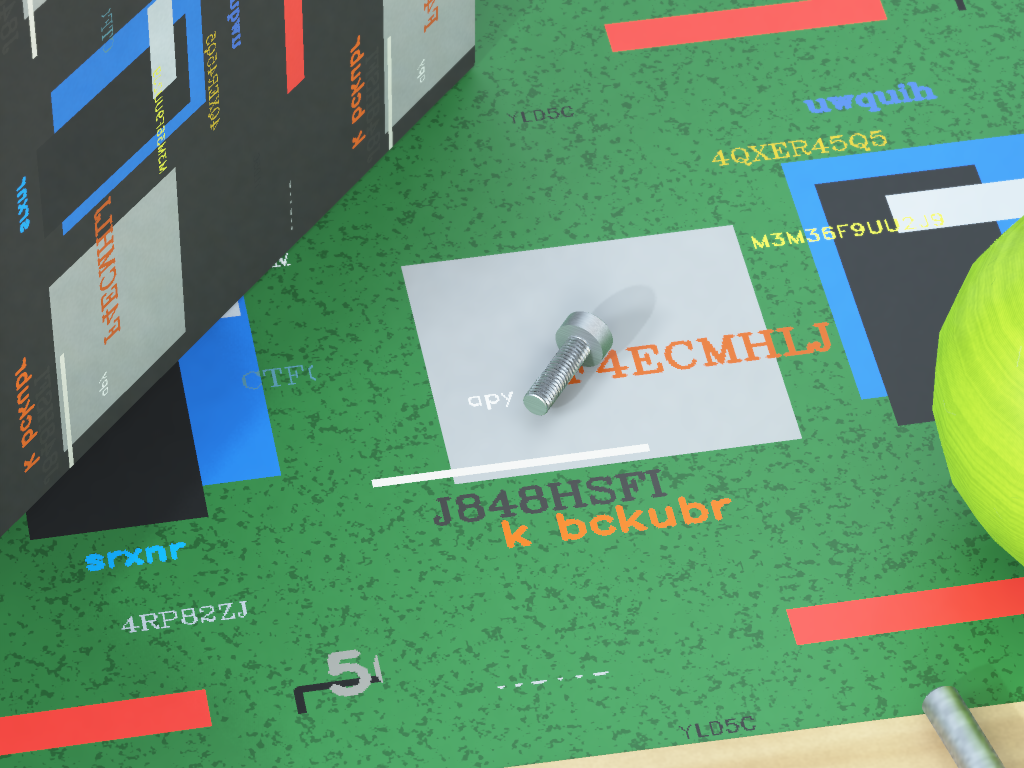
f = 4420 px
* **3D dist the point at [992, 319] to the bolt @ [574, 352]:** 9.1 centimeters
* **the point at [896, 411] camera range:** 78.1 centimeters
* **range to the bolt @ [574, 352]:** 78.1 centimeters
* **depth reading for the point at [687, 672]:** 73.8 centimeters
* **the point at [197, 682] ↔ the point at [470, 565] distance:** 5.2 centimeters
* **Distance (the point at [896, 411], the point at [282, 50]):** 12.5 centimeters
